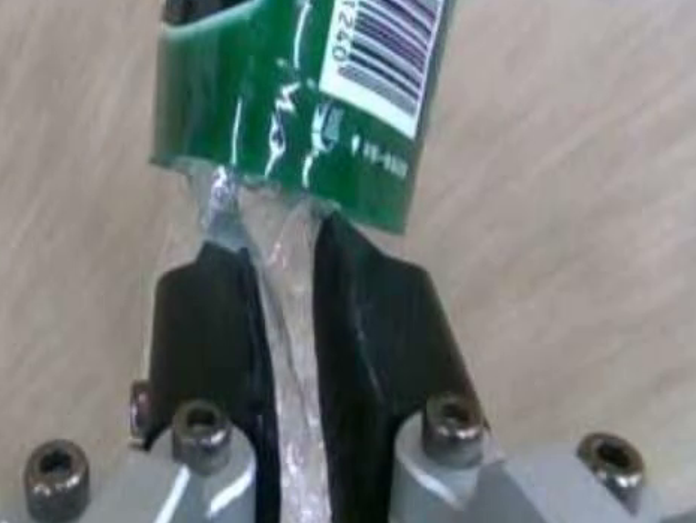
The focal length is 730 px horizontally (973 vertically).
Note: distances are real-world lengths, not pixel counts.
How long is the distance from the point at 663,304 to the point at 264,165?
0.247 meters

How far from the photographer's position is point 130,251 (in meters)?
0.310

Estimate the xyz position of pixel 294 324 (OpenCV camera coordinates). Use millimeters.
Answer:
(-10, 8, 130)

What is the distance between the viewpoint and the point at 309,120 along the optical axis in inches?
4.61

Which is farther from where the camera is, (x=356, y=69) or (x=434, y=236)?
(x=434, y=236)

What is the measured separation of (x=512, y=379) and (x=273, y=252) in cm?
19.6

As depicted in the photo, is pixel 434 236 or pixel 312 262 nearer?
pixel 312 262

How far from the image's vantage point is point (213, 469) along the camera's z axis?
0.087 meters

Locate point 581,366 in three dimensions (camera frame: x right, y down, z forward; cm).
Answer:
(9.0, 3.1, 30.8)

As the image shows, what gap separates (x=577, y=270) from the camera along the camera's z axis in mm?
323

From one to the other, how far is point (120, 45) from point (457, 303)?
17.7cm

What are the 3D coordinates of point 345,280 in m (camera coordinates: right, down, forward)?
(-0.001, 0.002, 0.115)

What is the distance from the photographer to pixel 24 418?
0.282 meters

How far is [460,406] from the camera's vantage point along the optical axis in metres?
0.097

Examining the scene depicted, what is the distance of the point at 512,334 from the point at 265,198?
0.205 meters

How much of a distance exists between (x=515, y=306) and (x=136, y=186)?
16.7 centimetres

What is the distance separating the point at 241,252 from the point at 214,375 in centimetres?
2.8

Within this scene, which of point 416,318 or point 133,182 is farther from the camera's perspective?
point 133,182

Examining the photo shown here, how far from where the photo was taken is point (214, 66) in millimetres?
117

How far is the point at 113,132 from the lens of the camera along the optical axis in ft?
1.051

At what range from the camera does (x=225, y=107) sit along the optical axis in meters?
0.116
